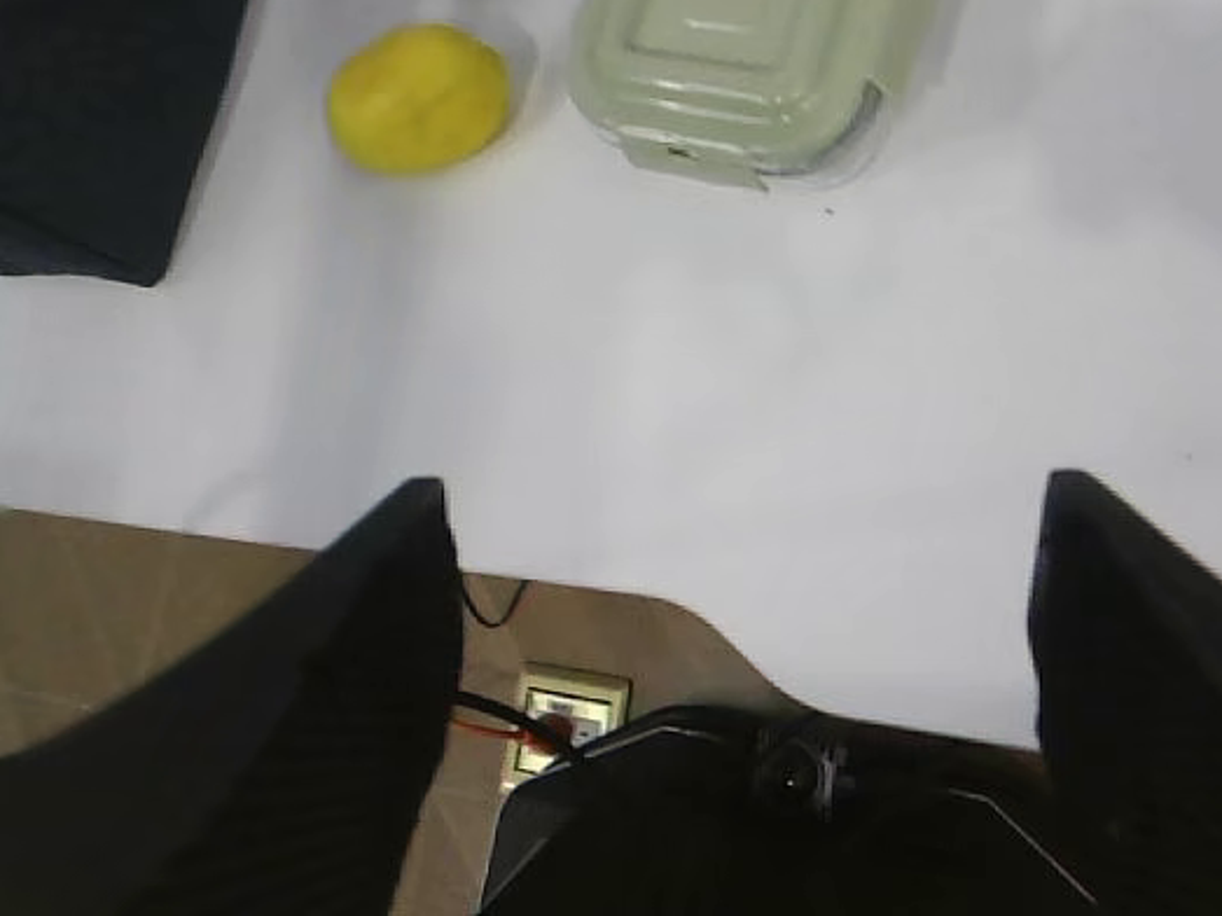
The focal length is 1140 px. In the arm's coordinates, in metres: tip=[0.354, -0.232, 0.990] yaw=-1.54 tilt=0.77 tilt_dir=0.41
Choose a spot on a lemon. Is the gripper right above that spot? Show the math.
Lemon: at (419, 99)
Going straight down, the gripper lands at: (989, 602)
Error right in the image ≈ -0.179 m
Error up in the image ≈ 0.171 m
Image right, in the arm's axes = (cos(yaw), sin(yaw)) = (cos(-1.54), sin(-1.54)) = (0.031, -1.000)
Image up, in the arm's axes = (-sin(yaw), cos(yaw)) = (1.000, 0.031)
Move = error right × image right + error up × image up = -0.179 × (0.031, -1.000) + 0.171 × (1.000, 0.031) = (0.165, 0.184) m
Target = tip + move = (0.354, -0.232) + (0.165, 0.184) = (0.519, -0.048) m
Distance to move = √(0.165² + 0.184²) = 0.247 m
Lined up (within 0.02 m)? 0.247 ≥ 0.02, so no
